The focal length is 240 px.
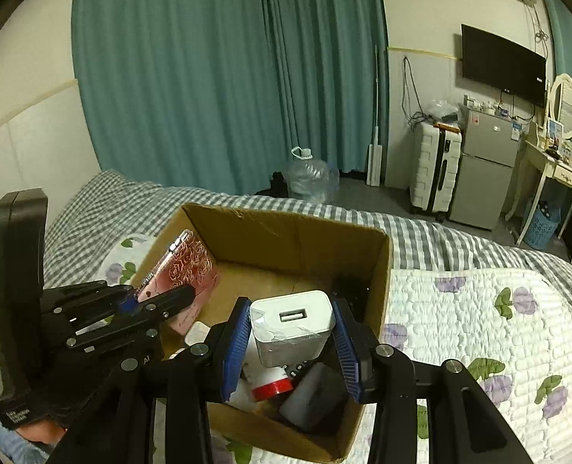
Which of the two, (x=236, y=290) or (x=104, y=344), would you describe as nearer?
(x=104, y=344)

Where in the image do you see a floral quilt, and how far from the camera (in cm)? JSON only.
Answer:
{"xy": [486, 323], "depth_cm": 18.7}

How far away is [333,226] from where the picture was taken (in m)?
0.21

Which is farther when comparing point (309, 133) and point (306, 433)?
point (309, 133)

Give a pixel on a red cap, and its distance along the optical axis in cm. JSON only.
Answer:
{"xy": [273, 390], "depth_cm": 17.8}

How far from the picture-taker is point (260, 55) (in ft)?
4.92

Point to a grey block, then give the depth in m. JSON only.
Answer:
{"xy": [312, 393], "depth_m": 0.177}

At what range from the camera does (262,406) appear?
0.19 meters

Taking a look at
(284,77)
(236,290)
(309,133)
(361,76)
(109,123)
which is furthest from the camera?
(309,133)

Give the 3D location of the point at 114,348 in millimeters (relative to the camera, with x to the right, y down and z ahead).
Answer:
(-93, 61, 93)

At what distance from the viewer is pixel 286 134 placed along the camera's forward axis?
6.765 ft

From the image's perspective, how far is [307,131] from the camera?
2.02 metres

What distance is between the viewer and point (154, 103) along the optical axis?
3.086 ft

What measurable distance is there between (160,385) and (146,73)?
4.220ft

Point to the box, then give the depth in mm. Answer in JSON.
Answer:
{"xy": [292, 220], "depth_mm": 223}

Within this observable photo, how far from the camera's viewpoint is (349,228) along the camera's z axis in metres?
0.20

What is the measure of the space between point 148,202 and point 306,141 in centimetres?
179.5

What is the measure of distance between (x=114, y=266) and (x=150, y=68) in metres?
1.05

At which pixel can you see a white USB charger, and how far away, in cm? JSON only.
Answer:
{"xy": [292, 330], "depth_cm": 10.8}

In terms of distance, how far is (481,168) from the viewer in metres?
1.10

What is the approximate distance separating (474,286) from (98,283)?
0.40 metres

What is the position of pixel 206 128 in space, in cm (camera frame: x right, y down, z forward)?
(-46.8, -61.1, 126.9)
